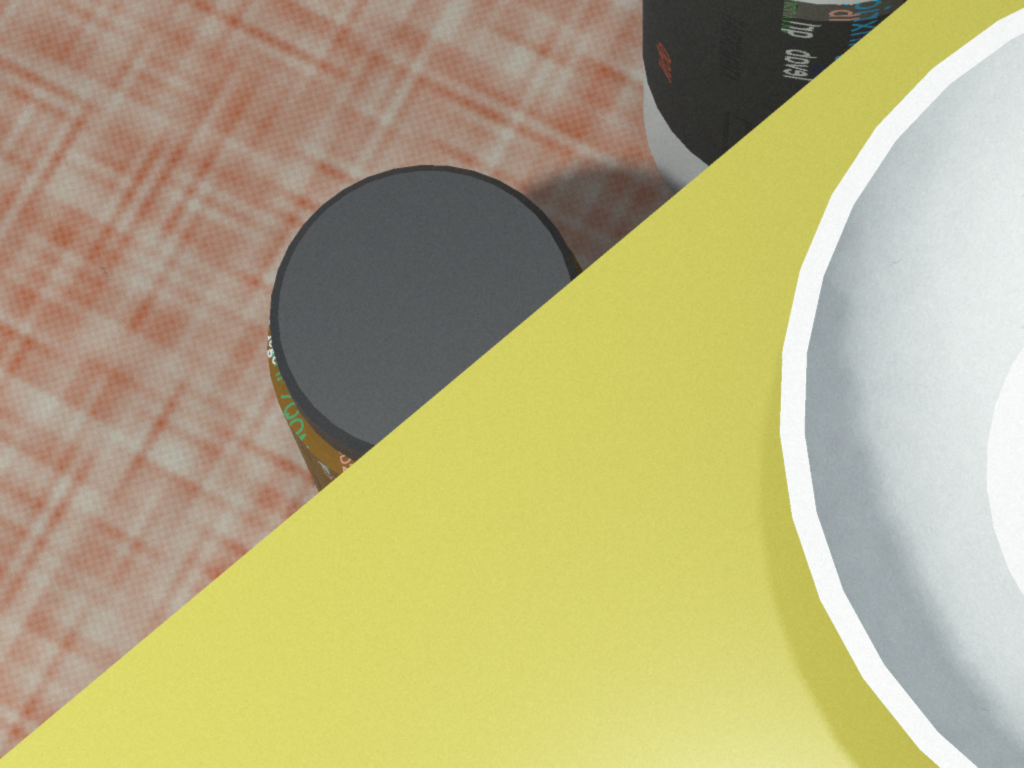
relative depth the point at (679, 172) wrt the point at (328, 310): 5 inches
foreground pick, the point at (648, 537) vs the point at (654, 30): the point at (648, 537)
the point at (963, 238) depth: 15 inches
distance camera to the point at (375, 365): 23 inches
depth at the point at (664, 169): 28 inches
